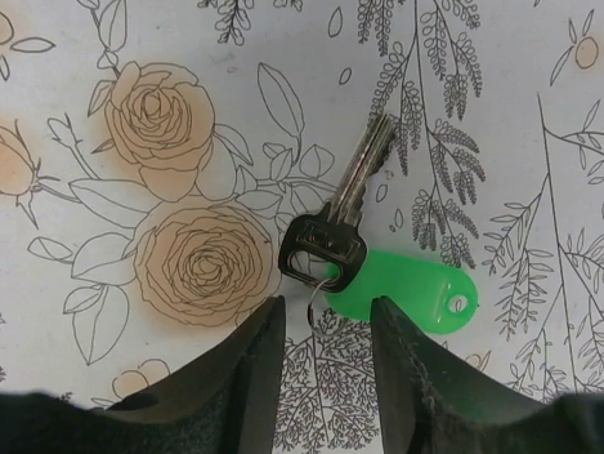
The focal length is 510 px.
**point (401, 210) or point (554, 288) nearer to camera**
point (401, 210)

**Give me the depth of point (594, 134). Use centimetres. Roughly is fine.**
15

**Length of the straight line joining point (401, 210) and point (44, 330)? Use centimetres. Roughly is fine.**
11

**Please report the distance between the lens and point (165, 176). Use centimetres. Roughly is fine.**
13

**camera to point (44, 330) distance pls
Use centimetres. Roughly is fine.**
14

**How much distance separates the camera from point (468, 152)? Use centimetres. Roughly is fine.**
15

